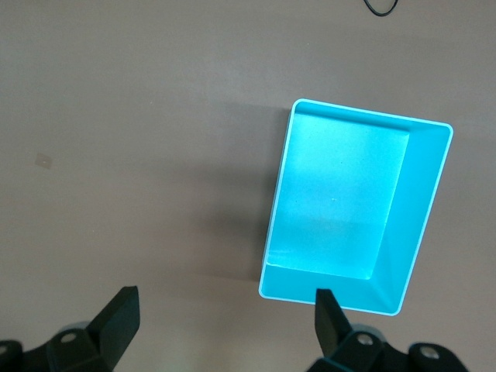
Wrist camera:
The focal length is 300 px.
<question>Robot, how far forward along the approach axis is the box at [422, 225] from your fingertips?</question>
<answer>Approx. 309mm</answer>
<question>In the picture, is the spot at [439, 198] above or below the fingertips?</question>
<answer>Above</answer>
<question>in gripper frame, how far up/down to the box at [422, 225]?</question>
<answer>Down 37mm</answer>
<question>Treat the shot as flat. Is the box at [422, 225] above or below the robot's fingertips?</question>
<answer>Above</answer>
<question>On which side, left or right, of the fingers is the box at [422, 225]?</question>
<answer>Right</answer>
